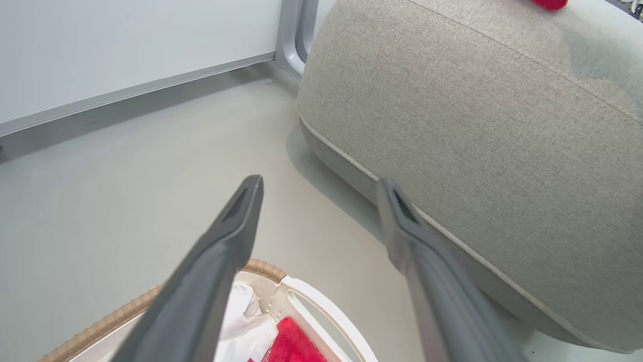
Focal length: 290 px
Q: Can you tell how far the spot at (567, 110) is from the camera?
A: around 256 millimetres
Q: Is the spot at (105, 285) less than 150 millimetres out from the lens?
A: no
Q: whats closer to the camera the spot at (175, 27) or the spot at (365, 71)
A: the spot at (365, 71)
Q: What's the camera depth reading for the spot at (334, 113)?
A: around 396 millimetres
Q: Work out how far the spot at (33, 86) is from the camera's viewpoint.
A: around 349 millimetres
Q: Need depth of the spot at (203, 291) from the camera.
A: around 65 millimetres
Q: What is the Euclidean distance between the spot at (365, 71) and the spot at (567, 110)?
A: around 202 millimetres
